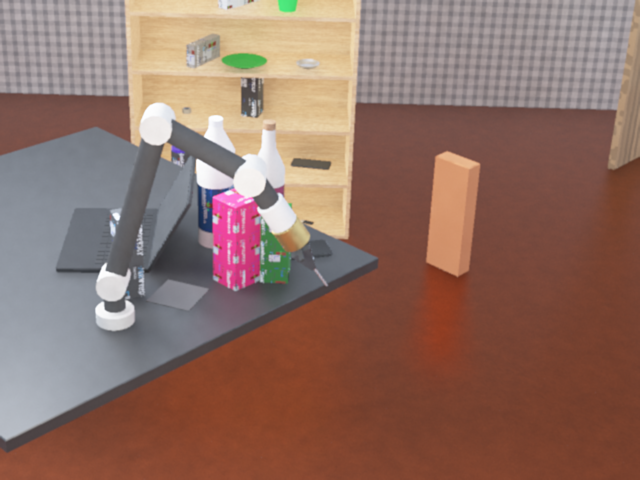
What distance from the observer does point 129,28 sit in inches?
159.21

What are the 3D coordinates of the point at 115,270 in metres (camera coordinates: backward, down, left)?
(-2.310, 0.062, 0.414)

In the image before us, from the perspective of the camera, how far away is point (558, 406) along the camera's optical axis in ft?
11.490

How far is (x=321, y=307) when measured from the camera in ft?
13.046

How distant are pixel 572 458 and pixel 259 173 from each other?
1.589 metres

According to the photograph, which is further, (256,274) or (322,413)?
(322,413)

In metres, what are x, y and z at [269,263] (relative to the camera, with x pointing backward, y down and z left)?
(-2.539, 0.052, 0.112)

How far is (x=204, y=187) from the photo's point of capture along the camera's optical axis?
2633 mm

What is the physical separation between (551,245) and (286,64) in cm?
124.7

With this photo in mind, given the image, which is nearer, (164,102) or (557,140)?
(164,102)

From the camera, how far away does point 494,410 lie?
11.391 ft

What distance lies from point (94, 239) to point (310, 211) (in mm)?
1989

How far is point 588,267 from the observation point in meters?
4.306

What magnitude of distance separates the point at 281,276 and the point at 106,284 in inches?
16.57

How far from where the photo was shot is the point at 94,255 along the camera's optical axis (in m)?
2.622

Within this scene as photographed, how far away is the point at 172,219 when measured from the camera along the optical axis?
2585 mm

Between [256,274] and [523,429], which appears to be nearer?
[256,274]

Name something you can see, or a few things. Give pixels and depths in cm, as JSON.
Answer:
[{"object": "tile", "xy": [178, 295], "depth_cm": 249.4}]
